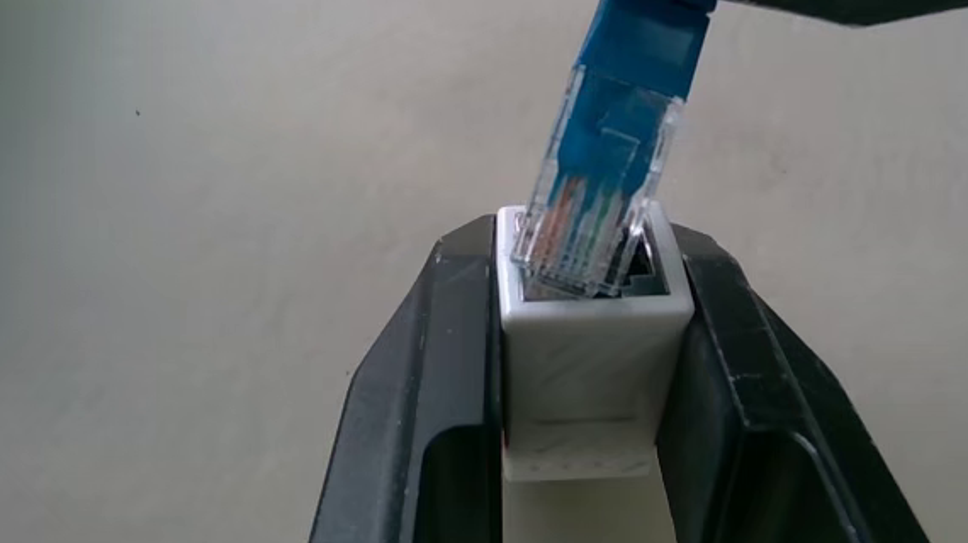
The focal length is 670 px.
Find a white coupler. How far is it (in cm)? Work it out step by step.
Location: (588, 360)
Opposite edges: (504, 344), (681, 339)
Apparent size = √((681 - 504)² + (344 - 339)²) = 177 px
Physical size ≈ 1.9 cm
Depth = focal length · physical size / apparent size = 670 · 1.9 / 177 = 7.2 cm
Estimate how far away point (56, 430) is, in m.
0.089
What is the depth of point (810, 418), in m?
0.061
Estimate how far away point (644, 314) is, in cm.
7.0
